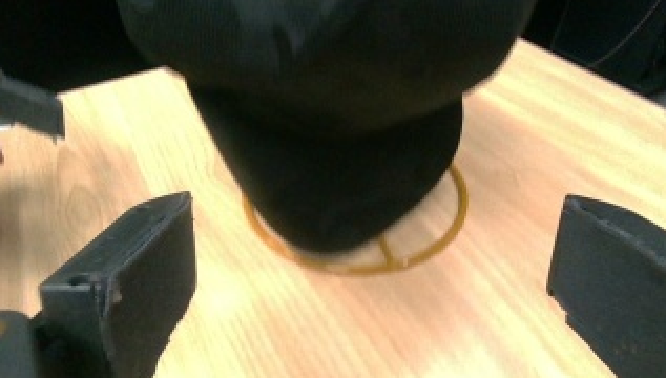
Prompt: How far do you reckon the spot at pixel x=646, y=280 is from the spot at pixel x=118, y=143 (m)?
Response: roughly 0.386 m

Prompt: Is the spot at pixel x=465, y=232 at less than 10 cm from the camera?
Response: no

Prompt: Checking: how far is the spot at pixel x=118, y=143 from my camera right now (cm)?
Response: About 37.8 cm from the camera.

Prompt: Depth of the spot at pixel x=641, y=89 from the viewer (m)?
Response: About 1.484 m from the camera.

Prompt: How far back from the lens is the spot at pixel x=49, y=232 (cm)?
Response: About 30.3 cm from the camera.

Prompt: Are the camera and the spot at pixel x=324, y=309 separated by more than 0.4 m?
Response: no

